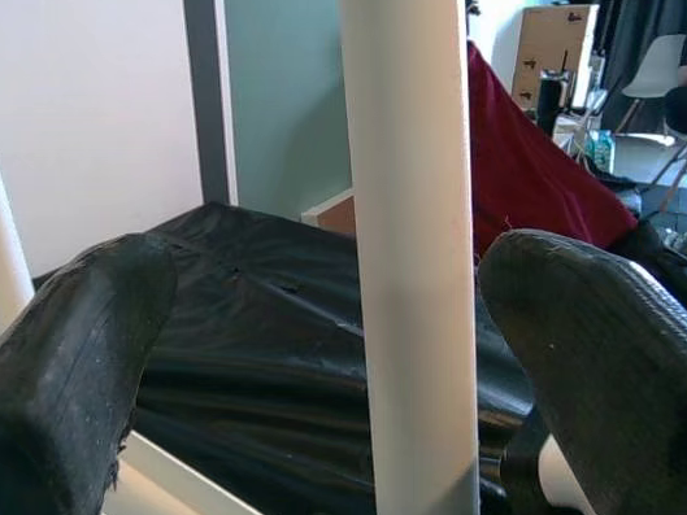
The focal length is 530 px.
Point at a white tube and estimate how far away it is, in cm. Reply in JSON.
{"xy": [403, 27], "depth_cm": 7.9}
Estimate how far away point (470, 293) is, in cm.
9.2
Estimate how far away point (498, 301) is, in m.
0.096
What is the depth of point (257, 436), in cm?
42.2
